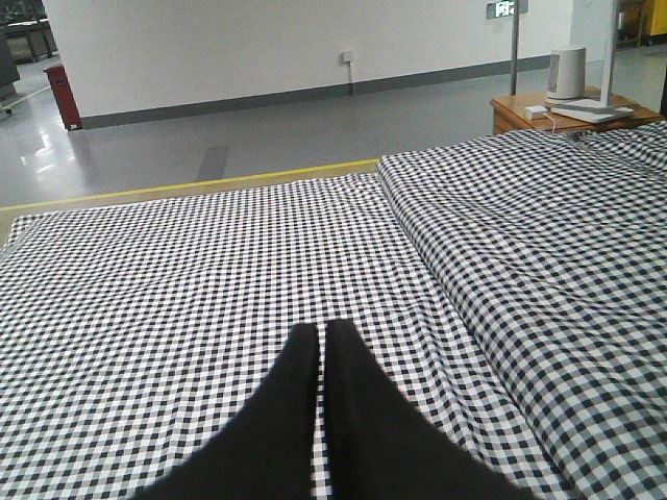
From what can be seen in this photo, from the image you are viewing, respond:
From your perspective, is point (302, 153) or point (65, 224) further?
point (302, 153)

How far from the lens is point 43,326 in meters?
0.98

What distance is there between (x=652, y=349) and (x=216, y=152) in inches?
131.81

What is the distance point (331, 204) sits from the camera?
4.322 ft

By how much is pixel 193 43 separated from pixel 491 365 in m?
4.50

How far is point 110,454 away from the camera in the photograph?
2.227ft

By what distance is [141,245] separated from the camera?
124.8cm

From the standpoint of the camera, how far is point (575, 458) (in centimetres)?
53.3

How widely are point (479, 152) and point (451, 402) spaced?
2.561ft

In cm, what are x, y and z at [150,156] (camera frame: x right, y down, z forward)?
(-126.2, -53.0, 383.7)

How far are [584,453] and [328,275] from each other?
1.832 feet

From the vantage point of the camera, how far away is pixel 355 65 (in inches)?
188.88

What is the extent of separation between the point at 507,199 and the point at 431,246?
220mm

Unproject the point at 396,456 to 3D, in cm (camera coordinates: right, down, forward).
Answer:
(1.0, 2.9, 6.7)

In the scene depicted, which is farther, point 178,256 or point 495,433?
point 178,256

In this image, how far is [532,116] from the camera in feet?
5.72

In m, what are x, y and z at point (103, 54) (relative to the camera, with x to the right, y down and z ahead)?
(-1.913, -1.532, 4.582)

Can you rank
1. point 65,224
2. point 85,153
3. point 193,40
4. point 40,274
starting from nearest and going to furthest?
point 40,274 < point 65,224 < point 85,153 < point 193,40

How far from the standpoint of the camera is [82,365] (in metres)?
0.86

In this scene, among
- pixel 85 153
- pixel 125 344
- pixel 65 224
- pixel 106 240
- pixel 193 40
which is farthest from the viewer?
pixel 193 40

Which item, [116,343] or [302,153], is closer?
[116,343]

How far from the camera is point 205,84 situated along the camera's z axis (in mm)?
4767

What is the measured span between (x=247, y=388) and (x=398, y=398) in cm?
70.7
